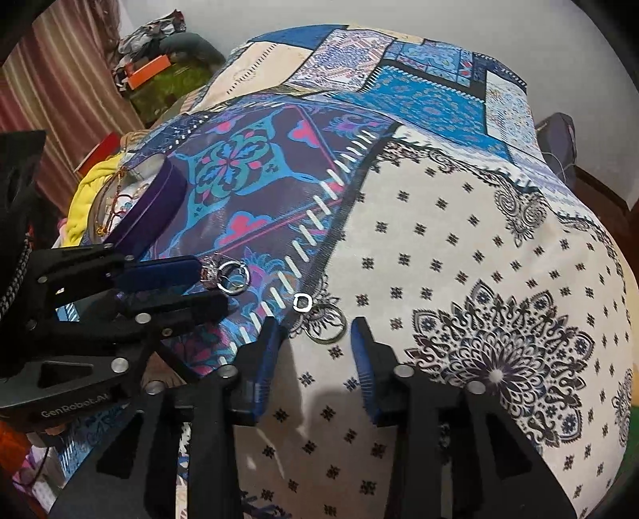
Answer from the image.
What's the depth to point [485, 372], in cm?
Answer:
8.1 cm
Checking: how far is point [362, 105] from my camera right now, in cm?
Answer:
25.8 cm
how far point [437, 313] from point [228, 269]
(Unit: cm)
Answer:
12.3 cm
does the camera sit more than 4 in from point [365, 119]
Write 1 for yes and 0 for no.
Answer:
1
